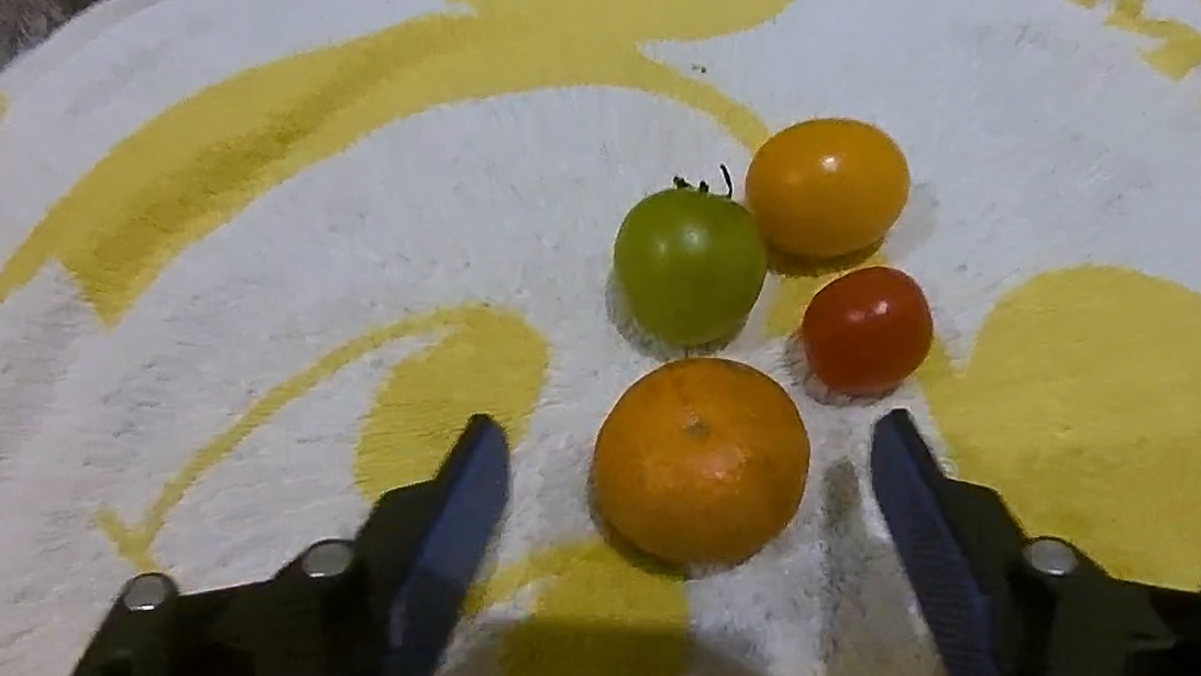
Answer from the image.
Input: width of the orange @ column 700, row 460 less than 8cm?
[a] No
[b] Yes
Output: b
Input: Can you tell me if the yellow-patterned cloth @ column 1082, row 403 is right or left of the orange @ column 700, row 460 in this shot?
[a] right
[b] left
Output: a
